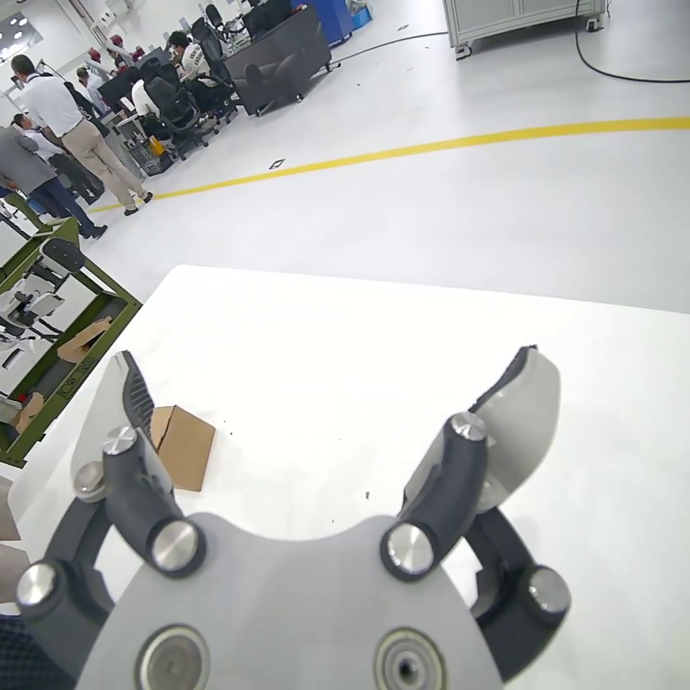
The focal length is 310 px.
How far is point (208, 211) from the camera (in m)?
2.556
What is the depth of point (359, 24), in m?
3.907
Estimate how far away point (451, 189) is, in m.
1.419
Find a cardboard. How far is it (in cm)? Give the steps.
Pixel: (73, 351)
Endpoints: (61, 359), (109, 326)
Apparent span = √((109 - 61)² + (359 - 326)²) = 58 px
True span ≈ 20.7 cm
Distance from the camera = focal length · true span / apparent span = 310 · 20.7 / 58 = 110.6 cm
